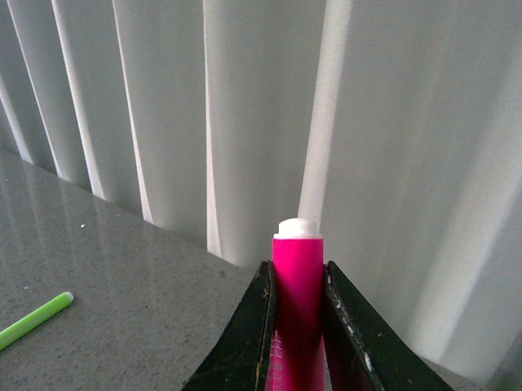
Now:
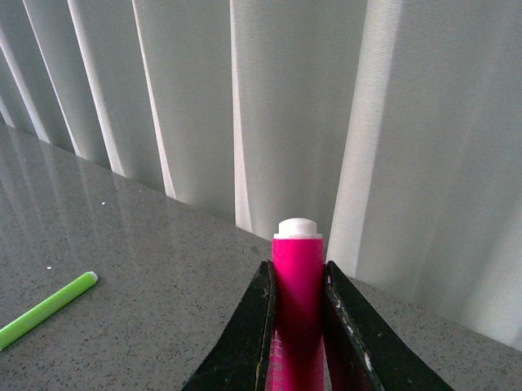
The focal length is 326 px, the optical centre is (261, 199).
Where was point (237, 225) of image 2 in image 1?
[208, 250]
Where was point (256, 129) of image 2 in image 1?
[225, 166]
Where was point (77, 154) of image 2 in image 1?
[59, 175]
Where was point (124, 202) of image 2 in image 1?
[103, 225]
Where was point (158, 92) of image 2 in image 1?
[139, 127]
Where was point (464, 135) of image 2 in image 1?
[399, 181]
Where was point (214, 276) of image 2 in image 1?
[183, 298]
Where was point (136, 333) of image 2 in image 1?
[107, 350]
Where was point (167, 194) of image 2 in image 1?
[144, 218]
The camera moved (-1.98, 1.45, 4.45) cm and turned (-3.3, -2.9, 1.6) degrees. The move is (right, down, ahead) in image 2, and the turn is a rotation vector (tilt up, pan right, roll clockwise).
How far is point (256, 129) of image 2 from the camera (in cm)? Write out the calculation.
Same point in image 1: (225, 166)
Lens distortion: small
Without the rotation = (225, 166) rotated by (3.3, 2.9, -1.6) degrees = (240, 148)
Parallax in y = 148 - 129 = 19 px
Pixels from centre = 148 - 199 = -51 px
Depth = (focal length × move down - pixels from centre × move ahead) / parallax = (326 × 1.45 - (-51) × 4.45) / 19 = (472.7 - (-226.95)) / 19 = 699.65 / 19 = 36.8 cm
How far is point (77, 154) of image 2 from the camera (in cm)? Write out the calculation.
Same point in image 1: (59, 175)
Lens distortion: small
Without the rotation = (59, 175) rotated by (3.3, 2.9, -1.6) degrees = (79, 162)
Parallax in y = 162 - 154 = 8 px, too small to triangulate
Depth by eye ≈ 70.4 cm
